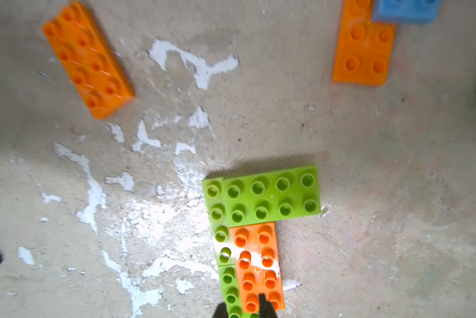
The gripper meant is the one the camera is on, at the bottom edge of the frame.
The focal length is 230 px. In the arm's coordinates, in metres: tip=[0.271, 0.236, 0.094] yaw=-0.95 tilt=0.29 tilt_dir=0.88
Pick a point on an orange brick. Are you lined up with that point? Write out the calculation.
Orange brick: at (75, 37)
Where the gripper would land: (251, 242)
Offset right in the picture: about -0.118 m
Offset up in the picture: about 0.127 m
Picture right, in the arm's axes = (cos(yaw), sin(yaw)) = (cos(-0.95), sin(-0.95)) = (0.582, -0.813)
Picture up, in the arm's axes = (-sin(yaw), cos(yaw)) = (0.813, 0.582)
Move = offset right * picture right + offset up * picture up = -0.118 * (0.582, -0.813) + 0.127 * (0.813, 0.582) = (0.035, 0.170) m
Goal = tip + move = (0.271, 0.236) + (0.035, 0.170) = (0.306, 0.406) m
Distance to move = sqrt(0.035^2 + 0.170^2) = 0.174 m
Lined up (within 0.02 m)? 0.174 >= 0.02, so no
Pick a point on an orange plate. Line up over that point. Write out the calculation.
Orange plate: at (254, 239)
Where the gripper would land: (251, 242)
Offset right in the picture: about 0.003 m
Offset up in the picture: about 0.002 m
Picture right, in the arm's axes = (cos(yaw), sin(yaw)) = (cos(-0.95), sin(-0.95)) = (0.582, -0.813)
Picture up, in the arm's axes = (-sin(yaw), cos(yaw)) = (0.813, 0.582)
Move = offset right * picture right + offset up * picture up = 0.003 * (0.582, -0.813) + 0.002 * (0.813, 0.582) = (0.003, -0.001) m
Goal = tip + move = (0.271, 0.236) + (0.003, -0.001) = (0.274, 0.235) m
Distance to move = sqrt(0.003^2 + (-0.001)^2) = 0.003 m
Lined up already (within 0.02 m)? 0.003 < 0.02, so yes
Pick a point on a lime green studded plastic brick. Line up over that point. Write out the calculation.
Lime green studded plastic brick: at (272, 196)
Where the gripper would land: (251, 242)
Offset right in the picture: about 0.014 m
Offset up in the picture: about 0.032 m
Picture right, in the arm's axes = (cos(yaw), sin(yaw)) = (cos(-0.95), sin(-0.95)) = (0.582, -0.813)
Picture up, in the arm's axes = (-sin(yaw), cos(yaw)) = (0.813, 0.582)
Move = offset right * picture right + offset up * picture up = 0.014 * (0.582, -0.813) + 0.032 * (0.813, 0.582) = (0.034, 0.007) m
Goal = tip + move = (0.271, 0.236) + (0.034, 0.007) = (0.305, 0.243) m
Distance to move = sqrt(0.034^2 + 0.007^2) = 0.035 m
Lined up already (within 0.02 m)? 0.035 >= 0.02, so no
